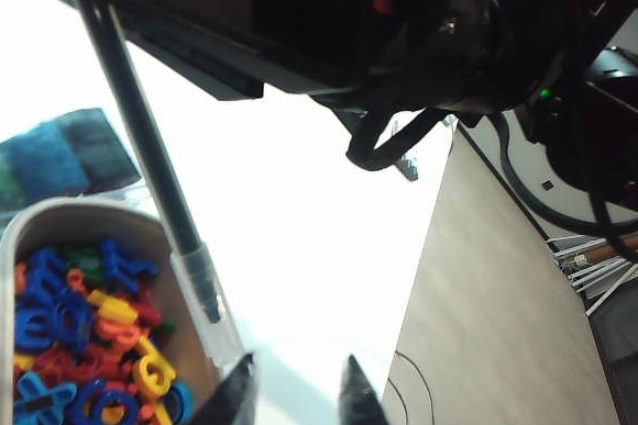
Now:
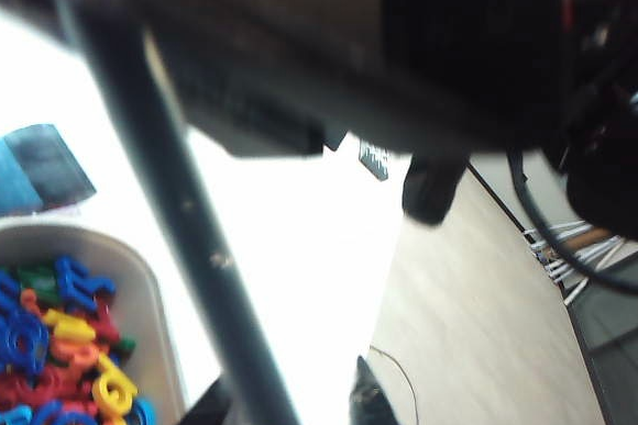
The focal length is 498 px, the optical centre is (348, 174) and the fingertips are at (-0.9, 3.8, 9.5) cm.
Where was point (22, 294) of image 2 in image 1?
[69, 274]
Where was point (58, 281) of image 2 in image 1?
[103, 263]
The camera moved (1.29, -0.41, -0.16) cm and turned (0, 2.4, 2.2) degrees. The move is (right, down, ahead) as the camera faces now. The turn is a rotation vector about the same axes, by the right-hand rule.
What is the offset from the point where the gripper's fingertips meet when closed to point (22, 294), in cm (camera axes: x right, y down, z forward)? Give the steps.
Match in image 1: (69, 274)
Lens distortion: small
Corrected for the turn = (69, 274) rotated by (0, -2.4, -2.2) degrees = (45, 288)
Disparity in x = 45 - 22 = 23 px
Pixels from centre = 45 - 348 = -303 px
Depth = (focal length * move right - pixels from centre * move ahead) / disparity = (498 * 1.29 - (-303) * (-0.16)) / 23 = (642.42 - 48.48) / 23 = 593.94 / 23 = 25.8 cm
Right of the camera = (x - centre x) * depth / focal length = (22 - 348) * 25.8 / 498 = -16.9 cm
Down from the camera = (y - centre y) * depth / focal length = (294 - 174) * 25.8 / 498 = 6.2 cm
From the fingertips = (right, down, depth) - fingertips = (-16.9, 6.2, 25.8) - (-0.9, 3.8, 9.5) = (-16.0, 2.4, 16.3) cm
Is that point where the fingertips would close? no
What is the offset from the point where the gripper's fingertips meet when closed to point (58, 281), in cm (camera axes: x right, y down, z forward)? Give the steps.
Match in image 1: (103, 263)
Lens distortion: small
Corrected for the turn = (103, 263) rotated by (0, -2.4, -2.2) degrees = (80, 275)
Disparity in x = 80 - 58 = 22 px
Pixels from centre = 80 - 348 = -268 px
Depth = (focal length * move right - pixels from centre * move ahead) / disparity = (498 * 1.29 - (-268) * (-0.16)) / 22 = (642.42 - 42.88) / 22 = 599.54 / 22 = 27.3 cm
Right of the camera = (x - centre x) * depth / focal length = (58 - 348) * 27.3 / 498 = -15.9 cm
Down from the camera = (y - centre y) * depth / focal length = (281 - 174) * 27.3 / 498 = 5.9 cm
From the fingertips = (right, down, depth) - fingertips = (-15.9, 5.9, 27.3) - (-0.9, 3.8, 9.5) = (-15.0, 2.1, 17.8) cm
Is that point where the fingertips would close? no
